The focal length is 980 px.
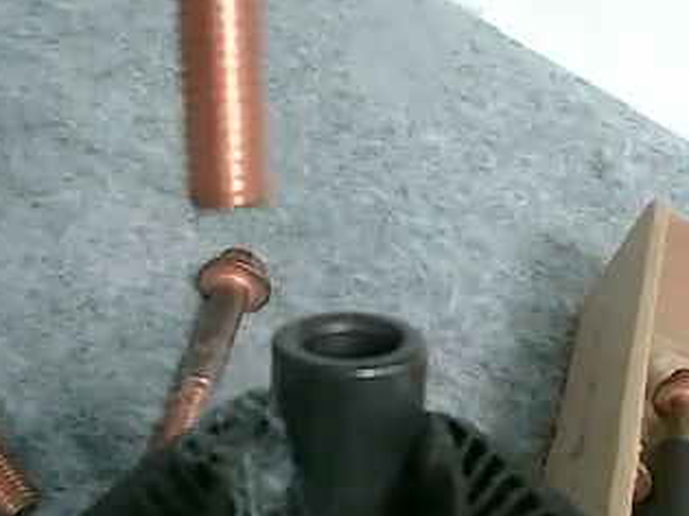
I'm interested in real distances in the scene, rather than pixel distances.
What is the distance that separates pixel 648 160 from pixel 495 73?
85mm

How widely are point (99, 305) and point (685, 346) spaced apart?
0.202 meters

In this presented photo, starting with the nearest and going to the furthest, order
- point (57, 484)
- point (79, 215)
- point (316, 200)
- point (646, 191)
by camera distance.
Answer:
point (57, 484) < point (79, 215) < point (316, 200) < point (646, 191)

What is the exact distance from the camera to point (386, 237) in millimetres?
349

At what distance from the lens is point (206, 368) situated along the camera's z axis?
0.862ft

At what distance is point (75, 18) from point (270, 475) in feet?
1.026

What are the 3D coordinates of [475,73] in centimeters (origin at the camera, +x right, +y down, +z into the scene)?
(6.3, -8.9, 47.0)

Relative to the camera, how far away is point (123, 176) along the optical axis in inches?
12.78

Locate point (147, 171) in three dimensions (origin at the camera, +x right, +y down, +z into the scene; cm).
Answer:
(-6.5, -2.9, 33.0)

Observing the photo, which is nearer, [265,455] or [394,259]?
[265,455]

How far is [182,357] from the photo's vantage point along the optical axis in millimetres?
274

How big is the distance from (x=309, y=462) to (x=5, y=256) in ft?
0.625

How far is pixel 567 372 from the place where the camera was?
32.2 cm

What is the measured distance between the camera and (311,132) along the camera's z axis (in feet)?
1.257

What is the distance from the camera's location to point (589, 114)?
0.475 meters

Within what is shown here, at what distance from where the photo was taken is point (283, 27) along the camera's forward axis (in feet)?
1.441

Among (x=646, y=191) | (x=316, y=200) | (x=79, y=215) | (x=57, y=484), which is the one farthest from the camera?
(x=646, y=191)

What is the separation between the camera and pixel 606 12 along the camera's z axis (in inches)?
19.27

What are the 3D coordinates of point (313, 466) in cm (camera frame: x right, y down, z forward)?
(-0.3, 2.4, 11.4)

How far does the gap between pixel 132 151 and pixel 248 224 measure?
4.7 cm

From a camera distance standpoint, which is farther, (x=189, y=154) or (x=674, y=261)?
(x=674, y=261)

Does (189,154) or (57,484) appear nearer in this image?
(189,154)

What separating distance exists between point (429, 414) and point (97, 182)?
0.219 meters
